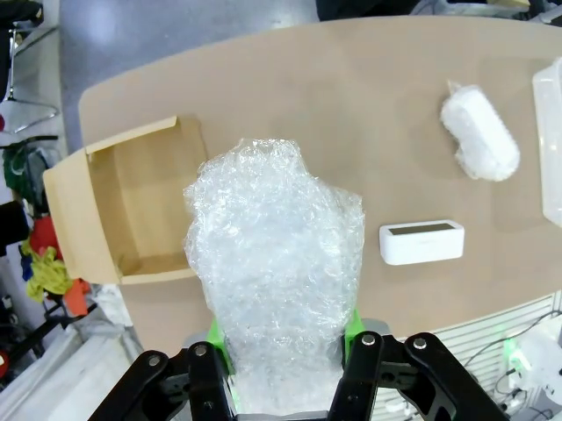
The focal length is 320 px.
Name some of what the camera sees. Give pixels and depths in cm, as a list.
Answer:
- held wrapped clock (272,280): 10.7 cm

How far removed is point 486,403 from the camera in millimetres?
66

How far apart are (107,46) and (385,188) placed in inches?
64.06

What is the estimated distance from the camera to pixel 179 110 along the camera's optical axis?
0.512 metres

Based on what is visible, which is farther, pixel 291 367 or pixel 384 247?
pixel 384 247

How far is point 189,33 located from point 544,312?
5.920ft

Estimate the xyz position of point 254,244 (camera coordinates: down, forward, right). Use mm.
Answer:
(10, 107, -10)

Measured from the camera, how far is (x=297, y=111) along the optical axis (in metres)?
0.500

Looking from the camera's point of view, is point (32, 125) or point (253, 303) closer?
point (253, 303)

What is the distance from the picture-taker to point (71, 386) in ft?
3.801

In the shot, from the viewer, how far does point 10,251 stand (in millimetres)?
1626

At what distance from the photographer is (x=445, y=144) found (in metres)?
0.491

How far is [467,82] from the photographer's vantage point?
462 mm

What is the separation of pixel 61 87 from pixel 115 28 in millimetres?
463

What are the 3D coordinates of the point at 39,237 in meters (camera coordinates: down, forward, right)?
(0.117, 1.338, -1.292)

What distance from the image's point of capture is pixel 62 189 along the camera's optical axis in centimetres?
51.4

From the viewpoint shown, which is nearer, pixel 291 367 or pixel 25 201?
pixel 291 367

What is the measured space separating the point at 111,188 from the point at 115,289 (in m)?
1.266
